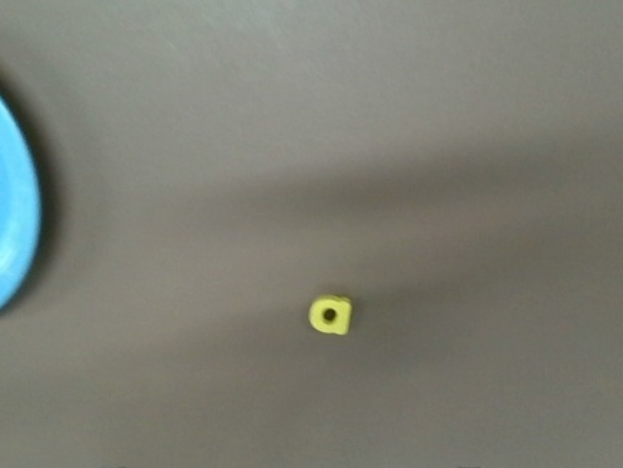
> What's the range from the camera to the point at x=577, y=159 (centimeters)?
roughly 33.2 cm
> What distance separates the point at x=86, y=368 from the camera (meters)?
roughly 0.380 m
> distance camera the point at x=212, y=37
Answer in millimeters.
roughly 322 mm
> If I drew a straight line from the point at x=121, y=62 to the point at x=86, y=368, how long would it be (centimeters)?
roughly 20.3 cm
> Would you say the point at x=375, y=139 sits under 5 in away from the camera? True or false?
false
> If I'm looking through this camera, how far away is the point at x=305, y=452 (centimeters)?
roughly 39.3 cm
